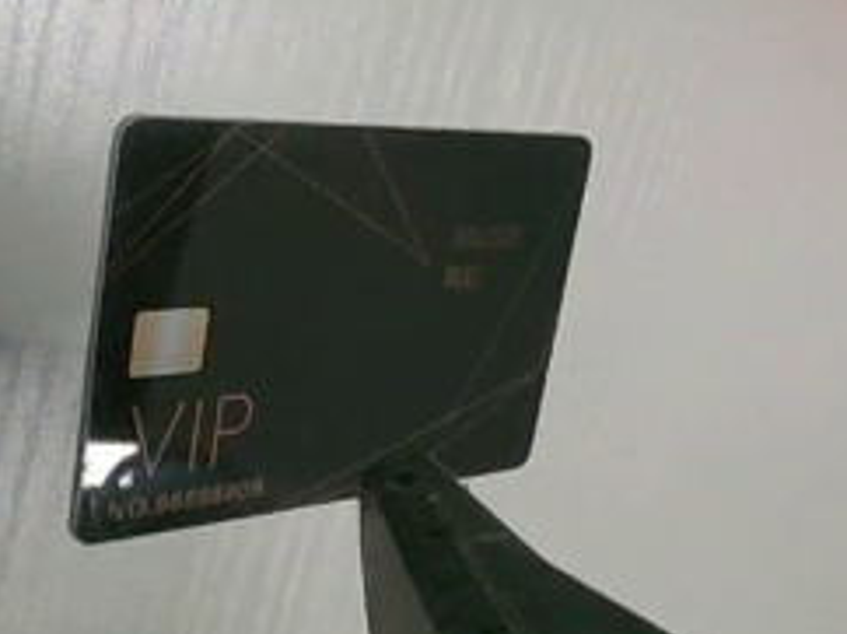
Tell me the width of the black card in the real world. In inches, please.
2.1 inches.
